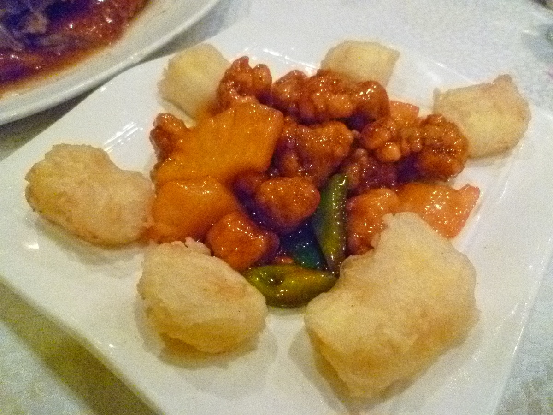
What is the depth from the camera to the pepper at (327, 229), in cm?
26.1
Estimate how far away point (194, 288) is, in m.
0.209
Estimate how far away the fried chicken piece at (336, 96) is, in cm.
31.7
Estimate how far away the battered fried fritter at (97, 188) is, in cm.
25.9
